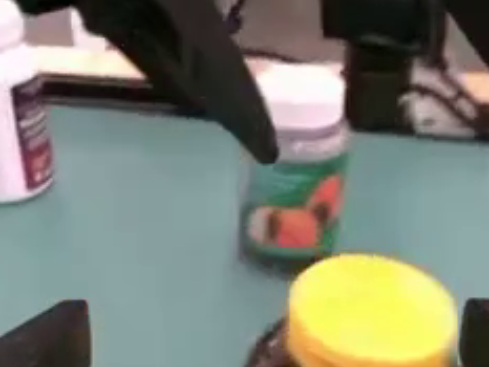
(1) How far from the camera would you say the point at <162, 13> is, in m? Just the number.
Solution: 0.180
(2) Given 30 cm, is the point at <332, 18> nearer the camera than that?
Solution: No
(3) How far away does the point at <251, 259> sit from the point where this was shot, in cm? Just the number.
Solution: 41.4
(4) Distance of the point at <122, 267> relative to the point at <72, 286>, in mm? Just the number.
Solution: 33
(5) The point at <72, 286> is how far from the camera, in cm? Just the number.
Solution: 39.4
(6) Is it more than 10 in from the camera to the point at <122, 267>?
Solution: Yes
